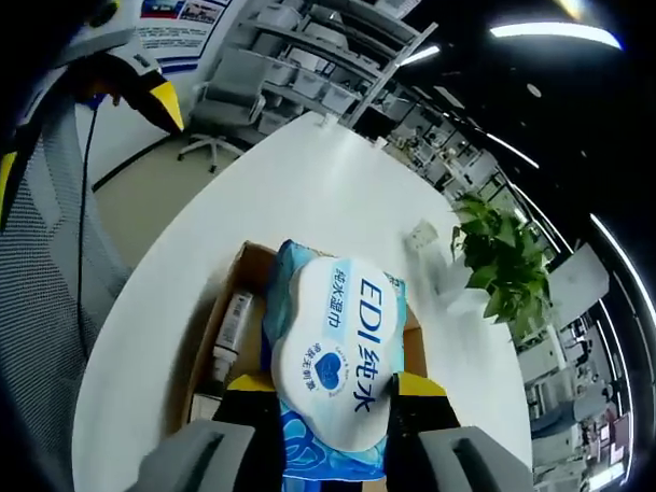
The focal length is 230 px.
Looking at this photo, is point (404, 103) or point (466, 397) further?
point (404, 103)

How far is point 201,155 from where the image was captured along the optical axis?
1.66m

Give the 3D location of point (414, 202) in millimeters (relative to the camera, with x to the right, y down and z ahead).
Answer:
(387, -201, 968)

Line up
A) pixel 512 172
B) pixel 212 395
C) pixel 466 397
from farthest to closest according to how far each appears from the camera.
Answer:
1. pixel 512 172
2. pixel 466 397
3. pixel 212 395

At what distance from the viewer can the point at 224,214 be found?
14.43 inches

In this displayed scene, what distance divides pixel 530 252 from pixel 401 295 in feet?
1.27

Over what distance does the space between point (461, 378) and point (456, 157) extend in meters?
6.67

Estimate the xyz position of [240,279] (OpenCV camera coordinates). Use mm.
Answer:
(-111, 41, 272)

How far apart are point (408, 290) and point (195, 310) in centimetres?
43.5

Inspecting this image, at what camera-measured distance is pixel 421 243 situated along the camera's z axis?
2.024 feet

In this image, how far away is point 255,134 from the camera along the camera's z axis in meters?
1.98

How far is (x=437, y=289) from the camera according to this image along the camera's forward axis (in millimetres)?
570

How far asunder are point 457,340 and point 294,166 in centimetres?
63.6

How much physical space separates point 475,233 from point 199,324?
0.56 m

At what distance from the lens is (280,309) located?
0.10 meters

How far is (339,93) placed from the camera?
1.72 metres

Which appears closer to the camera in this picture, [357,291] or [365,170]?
[357,291]

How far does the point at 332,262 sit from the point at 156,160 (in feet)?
6.52

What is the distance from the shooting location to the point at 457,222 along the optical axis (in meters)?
1.28

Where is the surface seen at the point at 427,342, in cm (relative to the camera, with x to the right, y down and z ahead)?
(20.6, 19.9, 41.1)

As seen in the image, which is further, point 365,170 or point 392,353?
point 365,170

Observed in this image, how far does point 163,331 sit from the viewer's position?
19.9 cm

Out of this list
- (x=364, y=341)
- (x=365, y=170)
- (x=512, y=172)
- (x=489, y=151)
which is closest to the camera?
(x=364, y=341)
